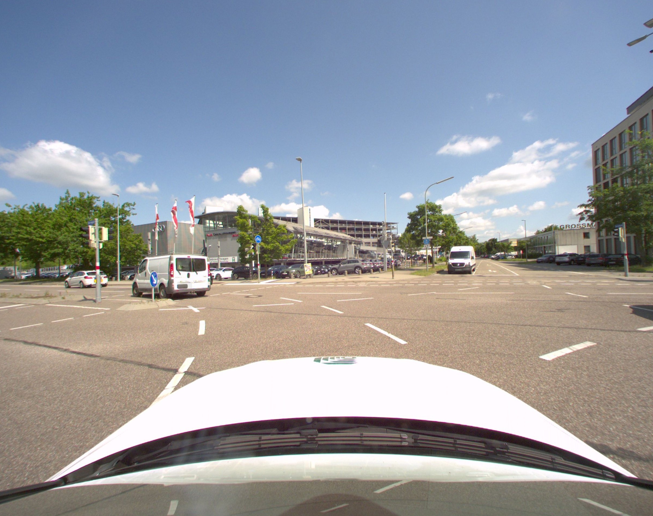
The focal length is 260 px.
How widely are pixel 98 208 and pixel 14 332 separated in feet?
127

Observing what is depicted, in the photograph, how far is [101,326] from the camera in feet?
24.5

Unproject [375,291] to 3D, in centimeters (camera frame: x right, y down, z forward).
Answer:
(241, 162, 1281)

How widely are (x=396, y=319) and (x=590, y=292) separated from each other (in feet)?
29.9

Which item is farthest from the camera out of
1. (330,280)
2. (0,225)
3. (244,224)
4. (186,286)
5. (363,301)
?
(0,225)

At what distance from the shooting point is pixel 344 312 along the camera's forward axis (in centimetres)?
770

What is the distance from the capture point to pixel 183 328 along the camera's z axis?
671cm

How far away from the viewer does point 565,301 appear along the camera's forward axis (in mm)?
8219

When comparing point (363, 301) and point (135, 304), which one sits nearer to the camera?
point (363, 301)

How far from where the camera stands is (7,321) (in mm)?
8918

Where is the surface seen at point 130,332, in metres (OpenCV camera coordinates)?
(-4.85, 1.82, 6.60)

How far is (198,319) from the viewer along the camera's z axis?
7660 mm

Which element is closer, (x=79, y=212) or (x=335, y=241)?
(x=79, y=212)

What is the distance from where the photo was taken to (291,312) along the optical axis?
25.9 feet

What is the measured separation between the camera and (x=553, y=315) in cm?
632

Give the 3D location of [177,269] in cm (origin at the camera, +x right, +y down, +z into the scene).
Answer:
(-620, 48, 1103)

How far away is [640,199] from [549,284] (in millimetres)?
18235

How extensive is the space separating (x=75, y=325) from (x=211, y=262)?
17.2ft

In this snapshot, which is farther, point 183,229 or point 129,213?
point 183,229

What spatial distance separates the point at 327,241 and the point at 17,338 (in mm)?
49648

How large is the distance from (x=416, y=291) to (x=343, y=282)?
25.6ft

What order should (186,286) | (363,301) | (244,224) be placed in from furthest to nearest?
(244,224) → (186,286) → (363,301)

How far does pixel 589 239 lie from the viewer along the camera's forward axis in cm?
6614
